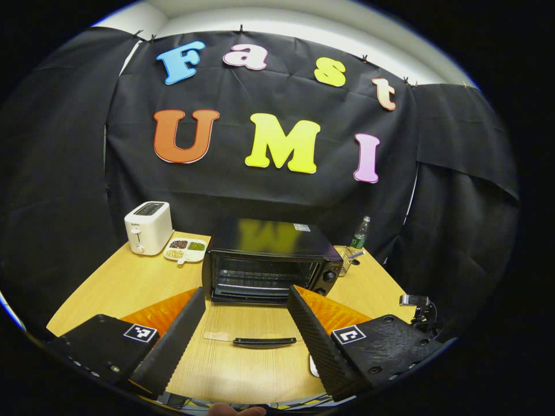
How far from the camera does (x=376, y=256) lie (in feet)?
3.375

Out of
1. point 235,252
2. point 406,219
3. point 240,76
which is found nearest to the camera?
point 235,252

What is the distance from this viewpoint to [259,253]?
0.373m

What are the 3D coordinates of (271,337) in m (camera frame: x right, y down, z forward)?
(-0.001, 0.335, 0.326)

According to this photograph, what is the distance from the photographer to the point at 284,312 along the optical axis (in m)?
0.414

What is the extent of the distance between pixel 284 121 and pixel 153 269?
2.748ft

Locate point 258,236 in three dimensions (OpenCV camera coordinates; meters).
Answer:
(-0.045, 0.080, 0.446)

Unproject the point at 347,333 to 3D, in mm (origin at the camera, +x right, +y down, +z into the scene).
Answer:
(38, 69, 66)

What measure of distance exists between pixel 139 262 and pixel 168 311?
21.18 inches

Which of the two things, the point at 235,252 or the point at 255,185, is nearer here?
the point at 235,252

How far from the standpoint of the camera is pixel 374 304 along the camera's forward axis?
453 mm

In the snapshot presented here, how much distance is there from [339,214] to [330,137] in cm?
42.7

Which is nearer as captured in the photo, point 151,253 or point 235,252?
point 235,252

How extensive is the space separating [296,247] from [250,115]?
0.646m

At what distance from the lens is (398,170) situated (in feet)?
2.889

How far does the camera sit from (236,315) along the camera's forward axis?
1.232ft

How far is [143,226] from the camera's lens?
0.450 metres

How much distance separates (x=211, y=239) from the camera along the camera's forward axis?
1.286 ft

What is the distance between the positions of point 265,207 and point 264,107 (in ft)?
1.692

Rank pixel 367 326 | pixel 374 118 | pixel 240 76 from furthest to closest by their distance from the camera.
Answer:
pixel 374 118 > pixel 240 76 > pixel 367 326

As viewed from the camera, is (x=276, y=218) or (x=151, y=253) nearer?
(x=151, y=253)

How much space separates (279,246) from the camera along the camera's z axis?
1.358 feet

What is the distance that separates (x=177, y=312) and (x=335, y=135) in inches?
36.55
